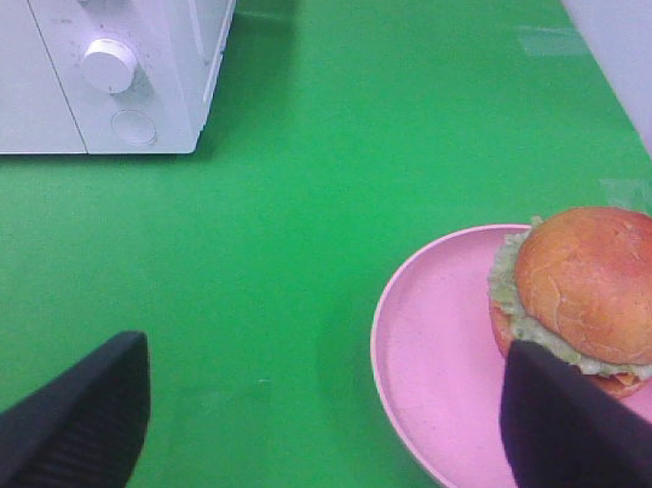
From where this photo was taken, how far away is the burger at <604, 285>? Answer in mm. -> 294
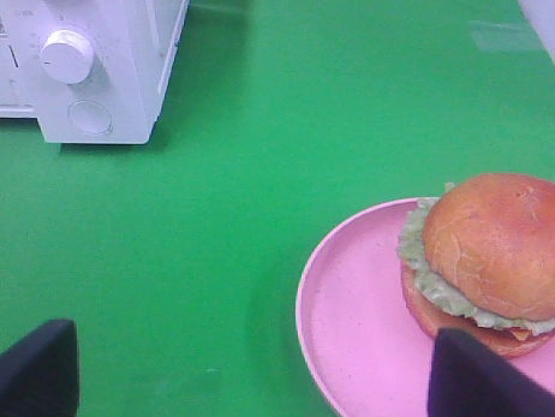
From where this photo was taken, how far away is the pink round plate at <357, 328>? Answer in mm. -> 389
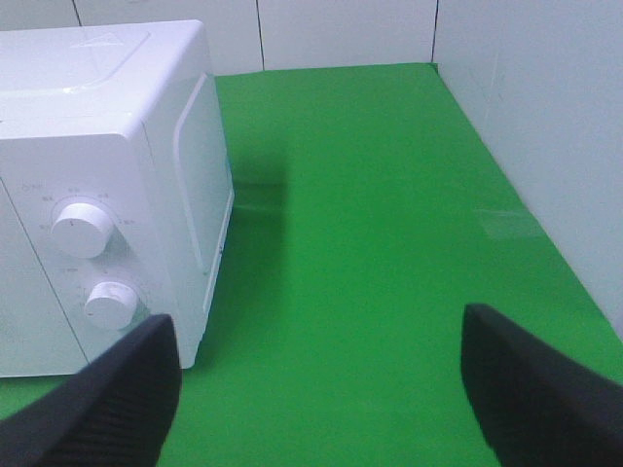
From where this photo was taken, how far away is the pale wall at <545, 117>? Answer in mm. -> 570
